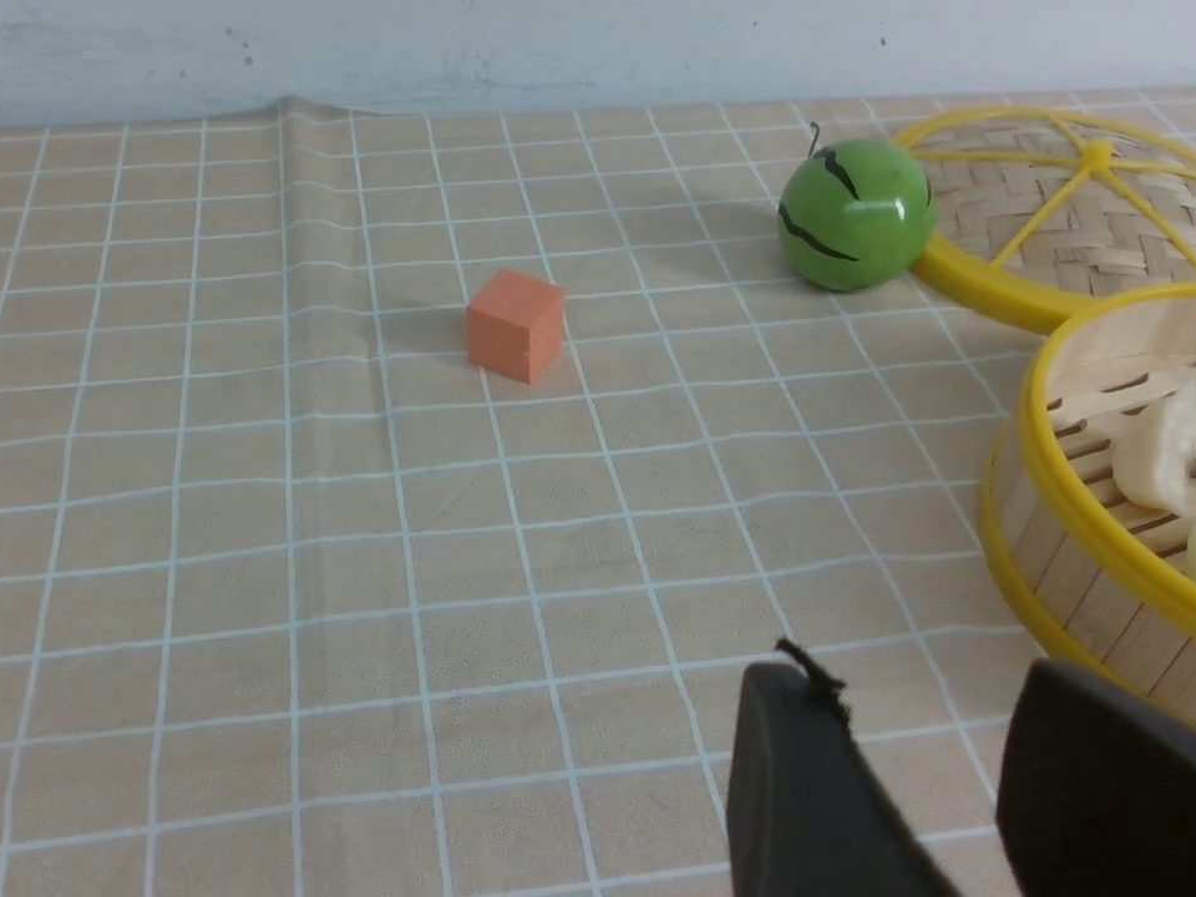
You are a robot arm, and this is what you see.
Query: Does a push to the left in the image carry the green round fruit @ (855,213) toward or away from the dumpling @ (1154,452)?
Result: away from
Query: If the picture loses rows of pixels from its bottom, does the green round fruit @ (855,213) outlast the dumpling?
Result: yes
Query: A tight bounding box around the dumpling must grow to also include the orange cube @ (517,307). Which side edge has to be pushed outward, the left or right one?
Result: left
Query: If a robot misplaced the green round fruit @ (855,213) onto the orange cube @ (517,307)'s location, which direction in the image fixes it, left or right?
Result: right
